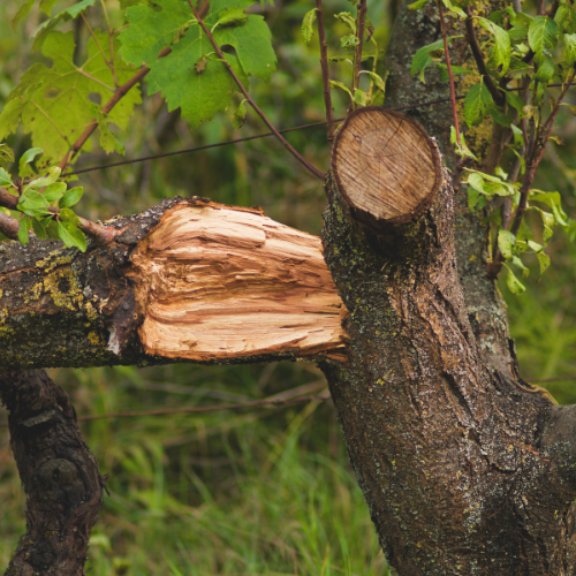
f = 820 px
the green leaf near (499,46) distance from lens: 25.0 inches
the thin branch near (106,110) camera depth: 32.1 inches
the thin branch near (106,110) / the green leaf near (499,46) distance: 15.4 inches
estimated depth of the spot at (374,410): 25.8 inches
